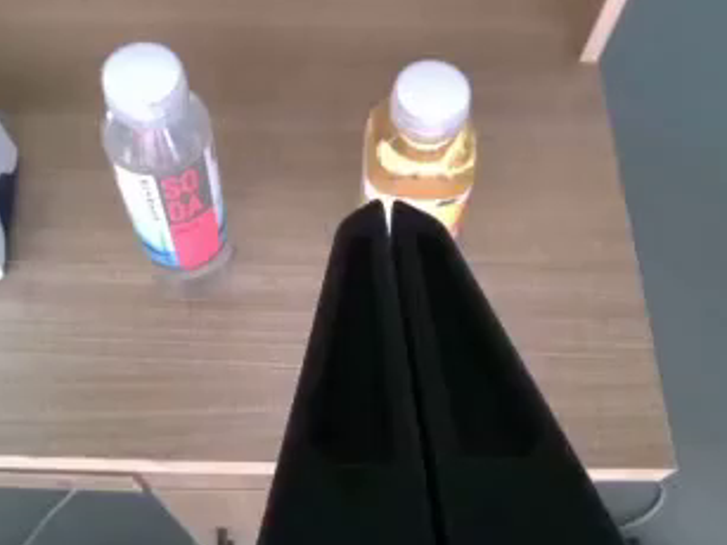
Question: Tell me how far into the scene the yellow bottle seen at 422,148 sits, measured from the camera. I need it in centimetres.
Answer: Maybe 39.5 cm.

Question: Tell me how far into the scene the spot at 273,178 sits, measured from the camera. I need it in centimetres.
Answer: Maybe 58.0 cm.

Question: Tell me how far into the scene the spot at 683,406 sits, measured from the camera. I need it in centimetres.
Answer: Maybe 134.7 cm.

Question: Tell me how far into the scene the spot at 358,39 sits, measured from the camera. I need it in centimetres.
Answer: Maybe 65.2 cm.

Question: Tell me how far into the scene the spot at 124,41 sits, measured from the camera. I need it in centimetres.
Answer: Maybe 63.6 cm.

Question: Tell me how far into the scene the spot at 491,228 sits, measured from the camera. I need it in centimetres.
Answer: Maybe 57.1 cm.

